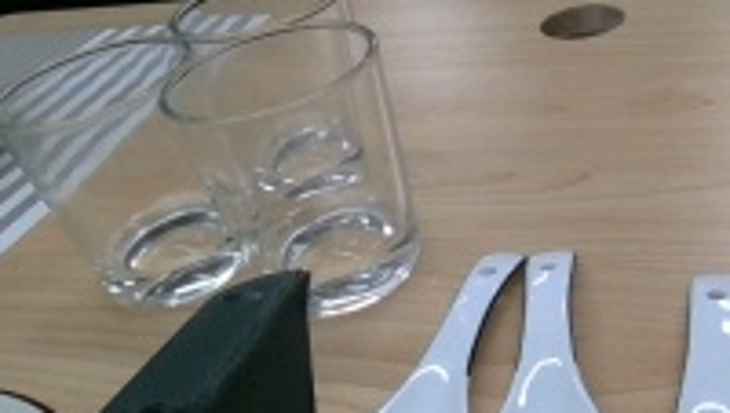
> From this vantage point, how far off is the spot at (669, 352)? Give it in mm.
It's about 232 mm away.
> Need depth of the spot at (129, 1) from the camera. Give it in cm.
The spot at (129, 1) sits about 160.7 cm away.
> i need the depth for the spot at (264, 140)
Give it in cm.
Somewhere near 25.1 cm.
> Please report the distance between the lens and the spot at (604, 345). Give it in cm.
Roughly 24.3 cm from the viewpoint.
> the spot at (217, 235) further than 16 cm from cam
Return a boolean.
true
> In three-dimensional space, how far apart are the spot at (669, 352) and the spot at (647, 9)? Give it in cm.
Roughly 27.9 cm.
